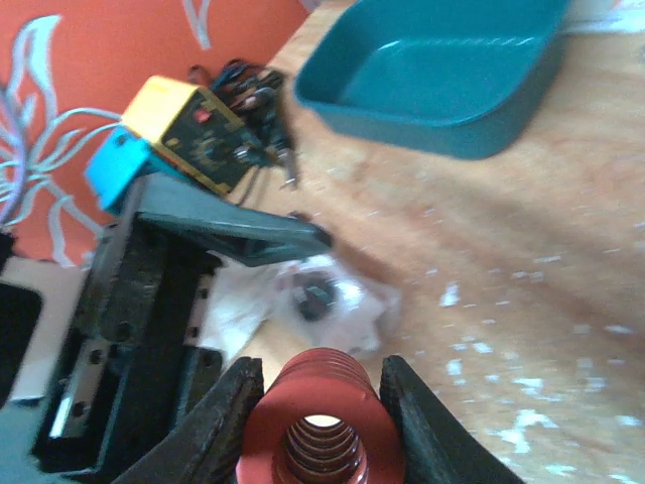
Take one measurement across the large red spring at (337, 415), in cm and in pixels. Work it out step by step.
Real size ≈ 2.7 cm
Edge pixels: (250, 415), (388, 415)
Apparent size = 388 - 250 = 138 px
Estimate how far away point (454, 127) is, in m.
0.292
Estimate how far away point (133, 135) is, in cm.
46.9
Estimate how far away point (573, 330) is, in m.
0.237
